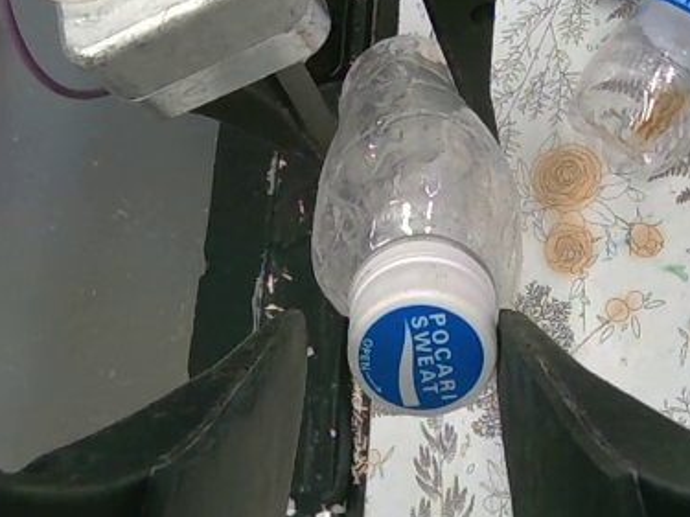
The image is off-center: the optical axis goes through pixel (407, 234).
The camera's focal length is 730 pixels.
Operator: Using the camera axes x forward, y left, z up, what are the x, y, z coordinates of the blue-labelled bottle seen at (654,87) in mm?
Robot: (364, -125, 74)
